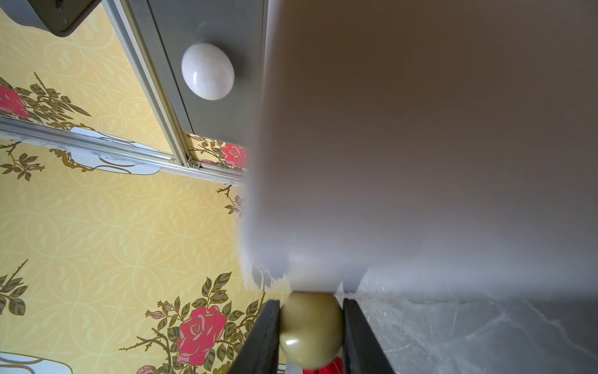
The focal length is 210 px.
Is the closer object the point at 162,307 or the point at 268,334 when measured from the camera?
the point at 268,334

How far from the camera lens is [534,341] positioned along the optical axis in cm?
9.3

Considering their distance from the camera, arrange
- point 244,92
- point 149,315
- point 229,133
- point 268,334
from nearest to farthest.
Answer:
point 268,334 < point 244,92 < point 229,133 < point 149,315

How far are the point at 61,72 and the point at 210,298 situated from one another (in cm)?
59.4

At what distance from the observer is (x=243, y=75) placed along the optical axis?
0.477 feet

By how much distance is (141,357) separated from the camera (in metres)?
0.53

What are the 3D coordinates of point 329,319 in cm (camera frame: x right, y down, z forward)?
(1.3, 4.9, 8.5)

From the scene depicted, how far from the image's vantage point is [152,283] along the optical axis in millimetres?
591

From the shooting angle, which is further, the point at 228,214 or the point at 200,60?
the point at 228,214

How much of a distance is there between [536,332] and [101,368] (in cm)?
77.5

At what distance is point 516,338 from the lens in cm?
9.9

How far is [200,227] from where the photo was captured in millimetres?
675

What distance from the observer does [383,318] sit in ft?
0.65

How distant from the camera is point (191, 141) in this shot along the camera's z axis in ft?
2.13

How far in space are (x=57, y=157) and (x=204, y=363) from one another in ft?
2.26

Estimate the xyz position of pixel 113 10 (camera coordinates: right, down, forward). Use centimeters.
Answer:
(-27.8, -24.7, 33.6)

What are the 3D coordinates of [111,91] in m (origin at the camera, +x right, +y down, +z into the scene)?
(-0.425, -0.202, 0.504)

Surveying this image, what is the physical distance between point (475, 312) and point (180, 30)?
22.8 centimetres

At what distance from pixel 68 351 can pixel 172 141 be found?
51.0cm

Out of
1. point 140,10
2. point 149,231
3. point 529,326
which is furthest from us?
point 149,231

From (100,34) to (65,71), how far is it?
17.1 cm

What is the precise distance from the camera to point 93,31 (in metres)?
0.40

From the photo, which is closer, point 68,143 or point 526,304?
point 526,304
